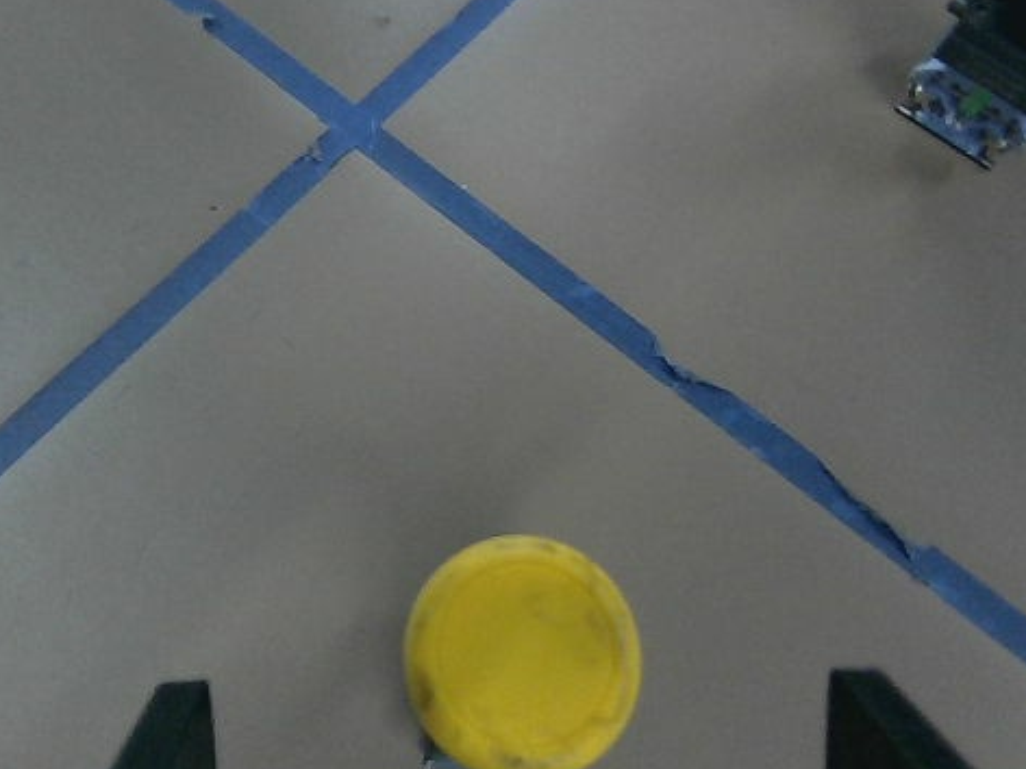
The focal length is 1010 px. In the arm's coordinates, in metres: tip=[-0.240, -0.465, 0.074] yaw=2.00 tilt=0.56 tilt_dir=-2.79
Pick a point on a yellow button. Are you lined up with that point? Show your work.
Yellow button: pixel (524, 657)
Where the gripper would land: (500, 720)
Gap right in the image ≈ 0.005 m
Gap up in the image ≈ 0.011 m
Image right, in the arm's axes = (cos(yaw), sin(yaw)) = (cos(2.00), sin(2.00)) = (-0.416, 0.909)
Image up, in the arm's axes = (-sin(yaw), cos(yaw)) = (-0.909, -0.416)
Move = gap right * image right + gap up * image up = 0.005 * (-0.416, 0.909) + 0.011 * (-0.909, -0.416) = (-0.012, 0.000) m
New position = tip + move = (-0.240, -0.465) + (-0.012, 0.000) = (-0.252, -0.465) m
Distance to move = sqrt((-0.012)^2 + 0.000^2) = 0.012 m
Lined up (within 0.02 m)? 0.012 < 0.02, so yes
